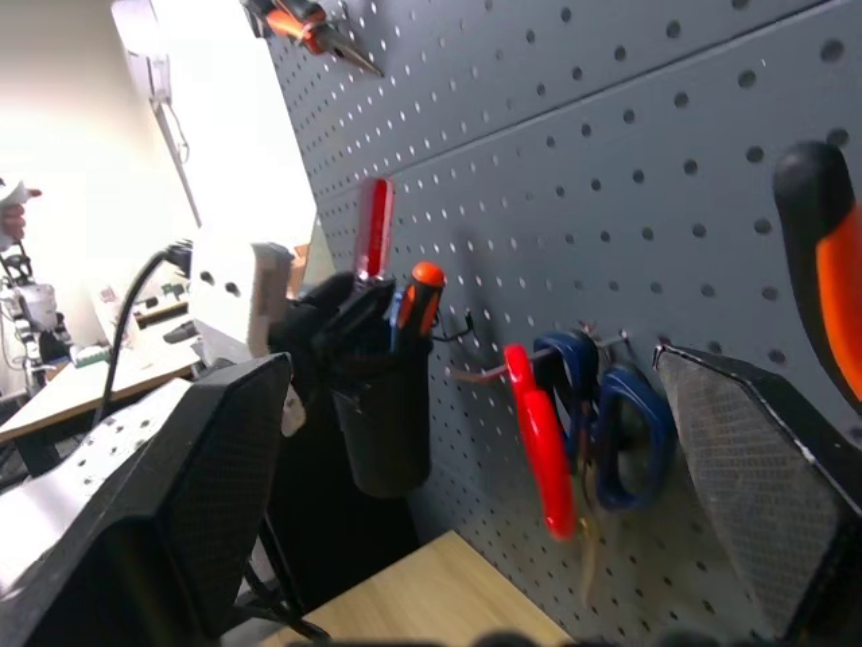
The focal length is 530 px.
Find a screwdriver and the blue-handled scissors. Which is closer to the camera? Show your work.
Screwdriver: at (418, 310), depth ≈ 34.4 cm
Blue-handled scissors: at (597, 401), depth ≈ 24.2 cm
Comparison: 24.2 < 34.4
Closer: blue-handled scissors
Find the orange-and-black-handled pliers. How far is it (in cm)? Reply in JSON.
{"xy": [815, 201], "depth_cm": 10.4}
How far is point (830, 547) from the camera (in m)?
0.061
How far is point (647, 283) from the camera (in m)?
0.228
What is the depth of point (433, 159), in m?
0.344
